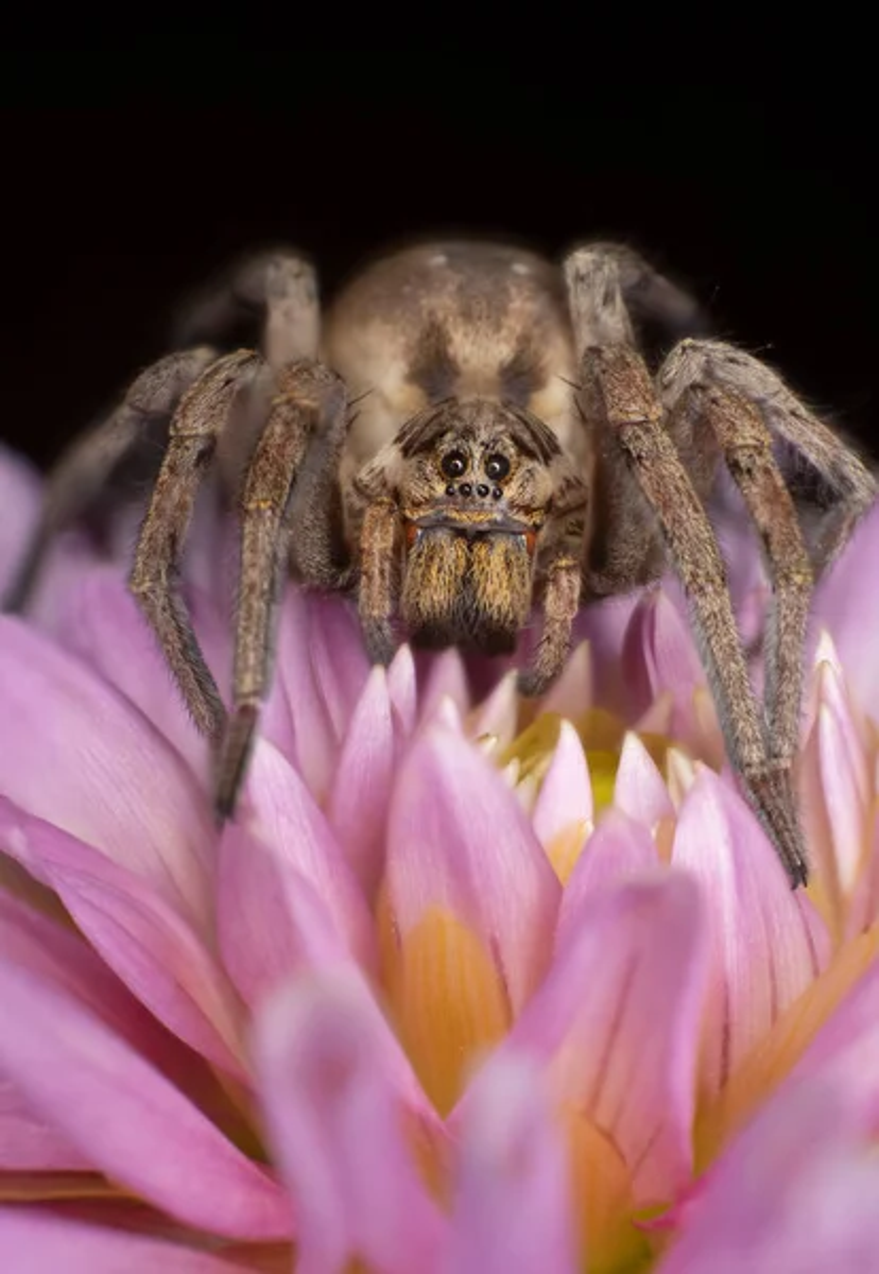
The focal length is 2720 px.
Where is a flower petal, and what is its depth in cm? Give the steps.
Location: (461, 907)
Edge pixels: (453, 1103), (461, 737)
Size in the image = √((461 − 453)² + (1103 − 737)²) = 366 px
Real size ≈ 1.0 cm
Depth = focal length × real size / size in the image = 2720 × 1.0 / 366 = 7.4 cm
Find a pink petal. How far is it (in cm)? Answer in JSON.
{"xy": [746, 924], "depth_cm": 7.5}
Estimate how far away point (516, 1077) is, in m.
0.060
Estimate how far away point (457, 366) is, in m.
0.102
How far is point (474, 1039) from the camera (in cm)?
7.5
